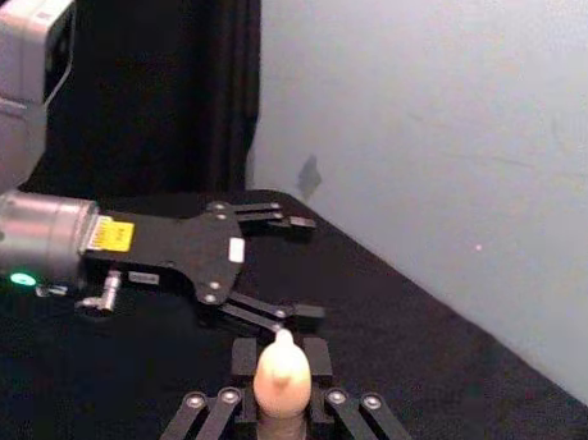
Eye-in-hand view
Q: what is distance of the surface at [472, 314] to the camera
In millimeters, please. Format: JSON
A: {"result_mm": 534}
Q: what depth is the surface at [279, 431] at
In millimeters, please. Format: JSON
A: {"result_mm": 144}
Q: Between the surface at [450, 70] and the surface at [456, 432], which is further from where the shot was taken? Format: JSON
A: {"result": "surface at [450, 70]"}
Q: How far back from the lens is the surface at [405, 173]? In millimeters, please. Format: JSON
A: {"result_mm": 601}
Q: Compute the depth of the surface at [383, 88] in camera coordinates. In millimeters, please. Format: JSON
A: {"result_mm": 616}
